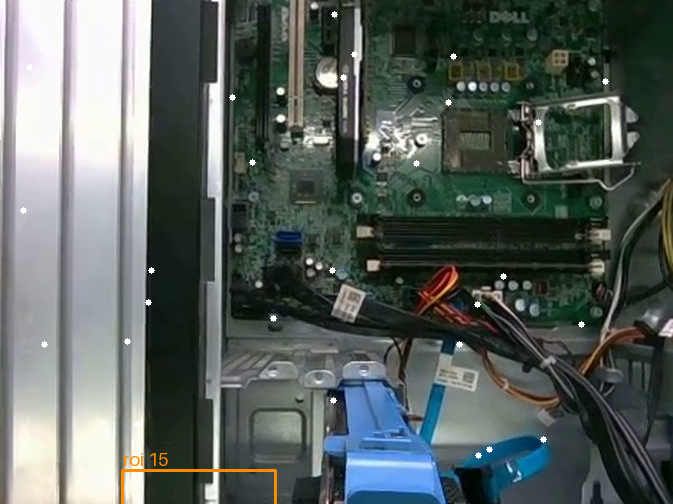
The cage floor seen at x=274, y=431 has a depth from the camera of 37 cm.
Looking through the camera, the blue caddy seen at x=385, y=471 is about 11 cm away.
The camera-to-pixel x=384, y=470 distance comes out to 11 cm.
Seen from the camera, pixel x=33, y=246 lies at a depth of 39 cm.
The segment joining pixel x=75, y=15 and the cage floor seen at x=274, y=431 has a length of 31 cm.
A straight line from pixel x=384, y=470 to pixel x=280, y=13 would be 34 cm long.
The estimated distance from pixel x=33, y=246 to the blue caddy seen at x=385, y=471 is 35 cm.
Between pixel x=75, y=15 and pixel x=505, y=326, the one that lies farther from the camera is pixel x=75, y=15.
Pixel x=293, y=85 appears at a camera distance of 37 cm.
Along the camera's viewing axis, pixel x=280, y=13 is 38 cm out.
